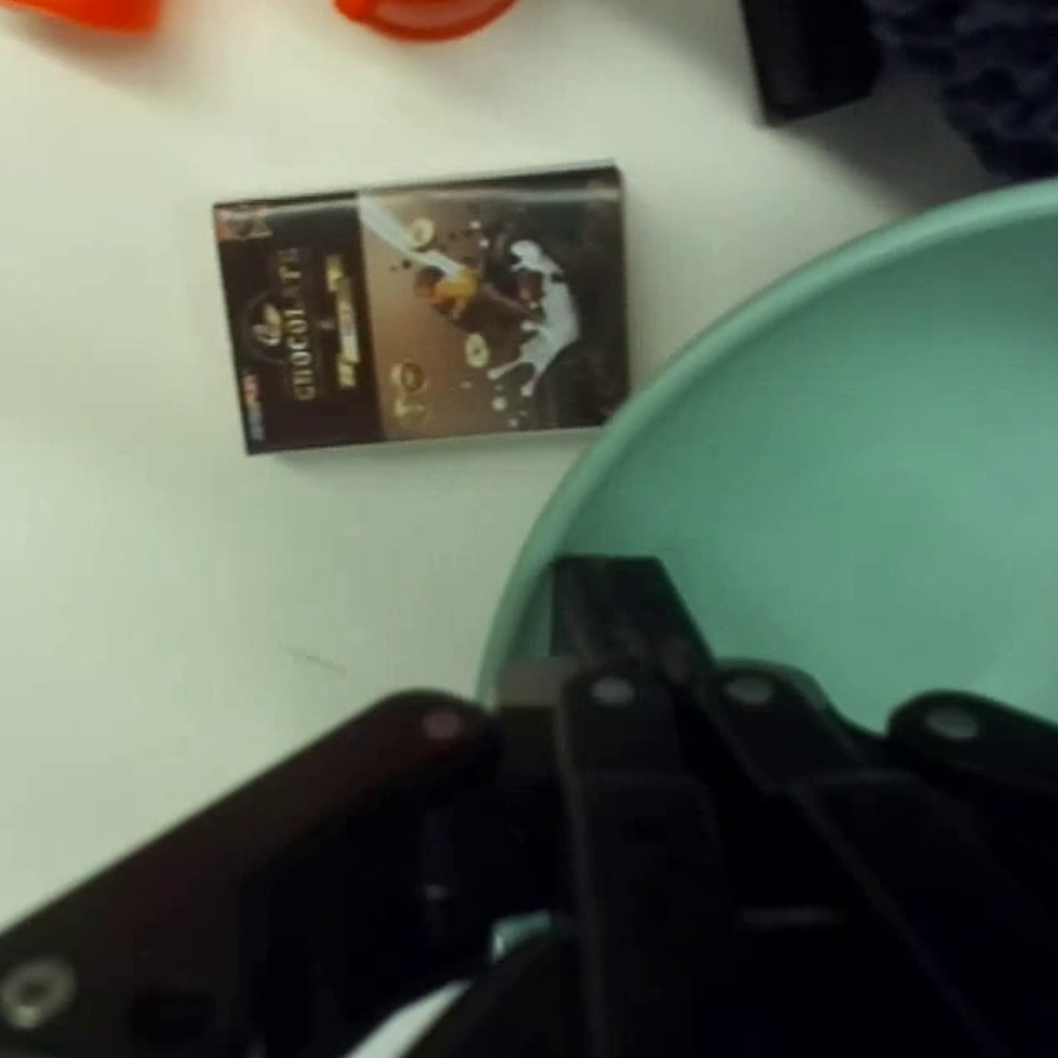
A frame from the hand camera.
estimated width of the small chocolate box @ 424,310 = 4.7 centimeters
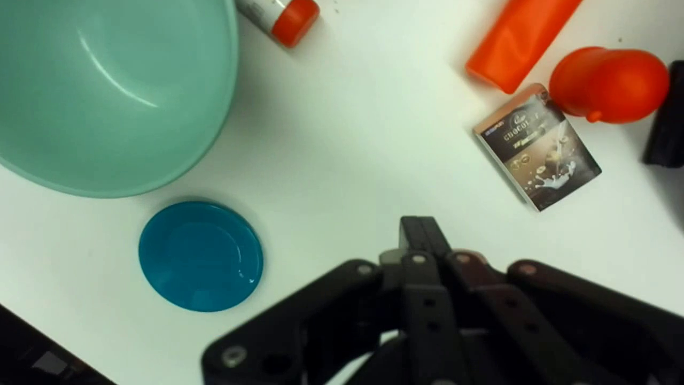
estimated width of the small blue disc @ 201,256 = 10.1 centimeters
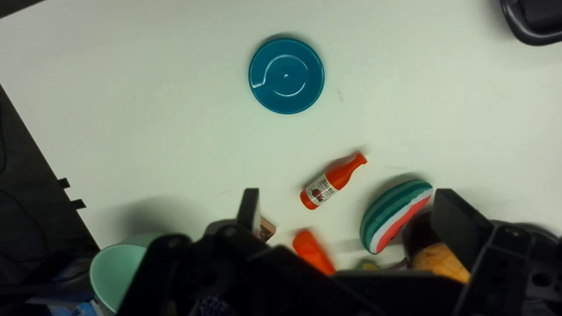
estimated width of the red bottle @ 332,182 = 3.4 centimeters
